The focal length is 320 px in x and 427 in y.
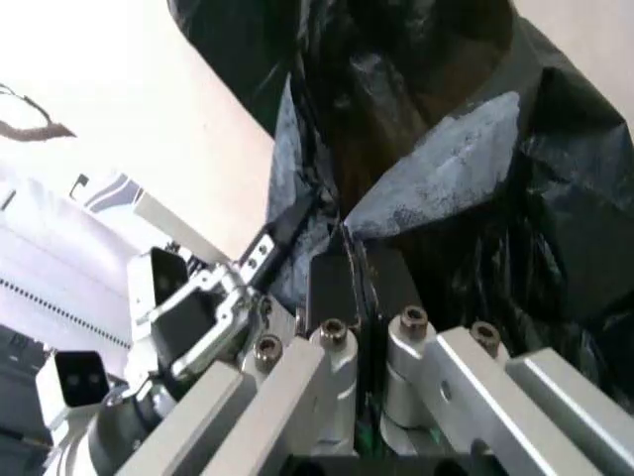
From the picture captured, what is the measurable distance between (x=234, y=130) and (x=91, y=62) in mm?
263

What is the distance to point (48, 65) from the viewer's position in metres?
0.596

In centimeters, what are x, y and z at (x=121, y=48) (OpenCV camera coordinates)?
(-32.5, -24.1, 53.9)

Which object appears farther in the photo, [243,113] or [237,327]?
[243,113]

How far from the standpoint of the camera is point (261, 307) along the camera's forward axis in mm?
218

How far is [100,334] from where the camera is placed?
1219 millimetres

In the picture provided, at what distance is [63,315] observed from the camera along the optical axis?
1.159 meters

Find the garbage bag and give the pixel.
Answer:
(446, 178)

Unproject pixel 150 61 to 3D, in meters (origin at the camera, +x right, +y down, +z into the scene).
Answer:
(-0.279, -0.226, 0.545)

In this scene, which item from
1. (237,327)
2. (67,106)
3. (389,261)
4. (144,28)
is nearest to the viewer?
(389,261)

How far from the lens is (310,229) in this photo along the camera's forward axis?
0.688ft

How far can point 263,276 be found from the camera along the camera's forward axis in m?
0.213

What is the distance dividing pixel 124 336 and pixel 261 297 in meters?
1.296

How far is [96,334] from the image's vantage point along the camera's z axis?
1.215 m

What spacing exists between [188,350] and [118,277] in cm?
126.6

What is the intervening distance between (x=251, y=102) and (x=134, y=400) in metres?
0.351

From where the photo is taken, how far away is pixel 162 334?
20.0 cm

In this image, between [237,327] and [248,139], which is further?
[248,139]
